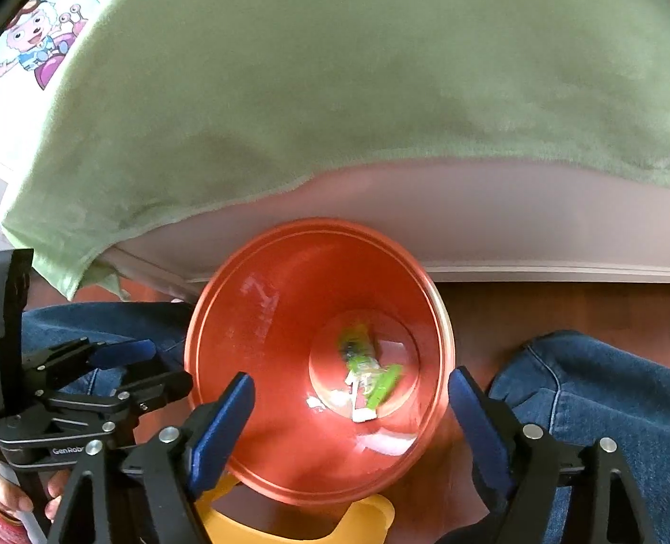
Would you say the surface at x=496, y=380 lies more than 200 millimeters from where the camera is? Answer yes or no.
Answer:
Yes.
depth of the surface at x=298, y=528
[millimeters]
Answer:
The camera is 367 millimeters from the surface at x=298, y=528.
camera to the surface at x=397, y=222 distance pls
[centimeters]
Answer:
Somewhere near 25.1 centimeters.
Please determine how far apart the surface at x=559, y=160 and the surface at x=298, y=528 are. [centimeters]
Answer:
They're about 60.7 centimeters apart.
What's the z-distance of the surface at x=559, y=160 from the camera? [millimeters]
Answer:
129 millimeters, roughly.
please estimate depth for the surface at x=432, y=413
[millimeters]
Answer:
Roughly 173 millimeters.
